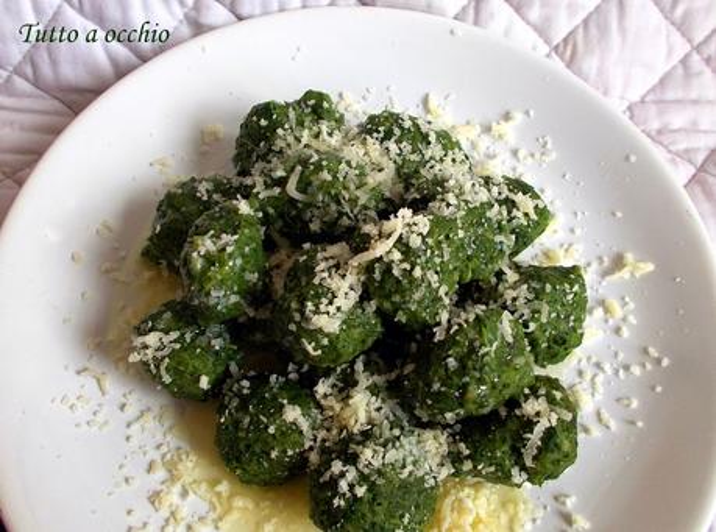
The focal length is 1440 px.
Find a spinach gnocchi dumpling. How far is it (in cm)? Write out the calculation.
Location: (521, 437)
Edges: (456, 470), (576, 411)
Size in pixels = sqrt((576 - 456)^2 + (470 - 411)^2) = 134 px
True size: about 4.0 cm
Distance from the camera = focal length * true size / size in pixels = 1440 * 4.0 / 134 = 43.0 cm
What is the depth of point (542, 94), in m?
0.51
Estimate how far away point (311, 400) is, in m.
0.44
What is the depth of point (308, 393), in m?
0.44
